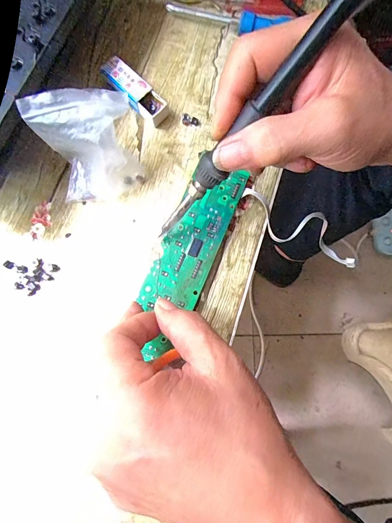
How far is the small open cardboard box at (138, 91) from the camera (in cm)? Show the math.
Edge pixels: (107, 61), (164, 120)
Actual span ~ 7.6 cm
Apparent span = sqrt((164 - 107)**2 + (120 - 61)**2) = 82 px
Focal length ~ 310 px
Distance = focal length * actual span / apparent span = 310 * 7.6 / 82 = 28.7 cm
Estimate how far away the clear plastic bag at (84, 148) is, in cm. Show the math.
Edge pixels: (16, 107), (129, 107)
Actual span ~ 9.0 cm
Apparent span = 129 - 16 = 113 px
Distance = focal length * actual span / apparent span = 310 * 9.0 / 113 = 24.7 cm
